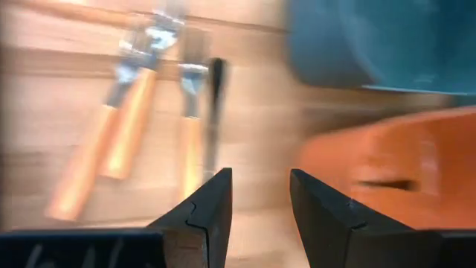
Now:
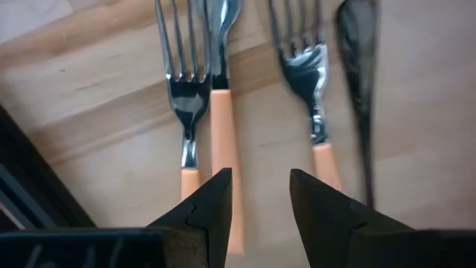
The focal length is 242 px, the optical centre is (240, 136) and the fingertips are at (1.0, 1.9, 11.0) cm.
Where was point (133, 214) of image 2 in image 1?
[47, 133]
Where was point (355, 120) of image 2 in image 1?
[211, 112]
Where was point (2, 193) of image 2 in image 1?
out of view
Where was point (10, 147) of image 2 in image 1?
out of view
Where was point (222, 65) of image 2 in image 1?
[154, 61]
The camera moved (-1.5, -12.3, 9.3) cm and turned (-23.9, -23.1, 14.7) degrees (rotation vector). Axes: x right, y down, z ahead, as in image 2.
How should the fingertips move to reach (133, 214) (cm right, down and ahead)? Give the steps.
Same point in image 1: (47, 133)
Lens distortion: small
Without the rotation = (47, 133) rotated by (23.9, 23.1, -14.7) degrees = (160, 69)
Parallax in y = 69 − 214 = -145 px
Pixels from centre = 69 − 136 = -67 px
Depth = (focal length × move down − pixels from centre × move ahead) ÷ parallax = (242 × (-12.3) − (-67) × 9.3) ÷ (-145) = (-2976.6 − (-623.1)) ÷ (-145) = -2353.5 ÷ (-145) = 16.2 cm
Right of the camera = (x − centre x) × depth ÷ focal length = (133 − 240) × 16.2 ÷ 242 = -7.2 cm
Down from the camera = (y − centre y) × depth ÷ focal length = (214 − 136) × 16.2 ÷ 242 = 5.2 cm
Offset = (right, down, depth) − fingertips = (-7.2, 5.2, 16.2) − (1.0, 1.9, 11.0) = (-8.2, 3.3, 5.2) cm
Would closing now pinch that exact spot? no
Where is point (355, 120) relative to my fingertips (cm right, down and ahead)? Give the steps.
Same point in image 1: (211, 112)
Lens distortion: small
Without the rotation = (211, 112) rotated by (23.9, 23.1, -14.7) degrees = (293, -8)
Parallax in y = -8 − 120 = -128 px
Pixels from centre = -8 − 136 = -144 px
Depth = (focal length × move down − pixels from centre × move ahead) ÷ parallax = (242 × (-12.3) − (-144) × 9.3) ÷ (-128) = (-2976.6 − (-1339.2)) ÷ (-128) = -1637.4 ÷ (-128) = 12.8 cm
Right of the camera = (x − centre x) × depth ÷ focal length = (355 − 240) × 12.8 ÷ 242 = 6.1 cm
Down from the camera = (y − centre y) × depth ÷ focal length = (120 − 136) × 12.8 ÷ 242 = -0.8 cm
Offset = (right, down, depth) − fingertips = (6.1, -0.8, 12.8) − (1.0, 1.9, 11.0) = (5.1, -2.7, 1.8) cm
Would closing now pinch that exact spot? no
